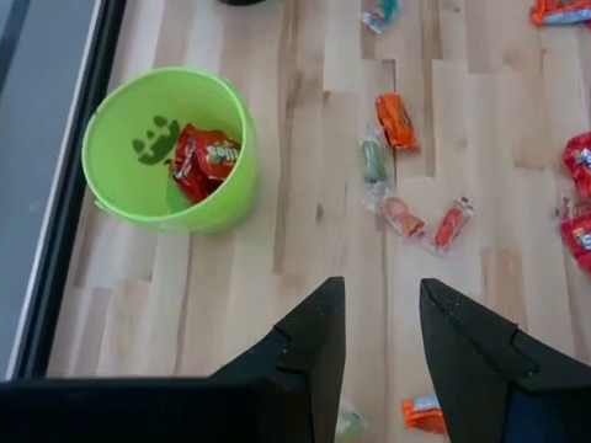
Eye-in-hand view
Which vertical line of a 3x3 composition grid lies closer to the green cup: right or left?
left
Suppose another picture is butted against this photo's right edge. Is the green cup nearer that shared border than the opposite edge?
no
Would the orange packet at (x=392, y=112) be left of centre in a horizontally flipped copy of this image?
yes
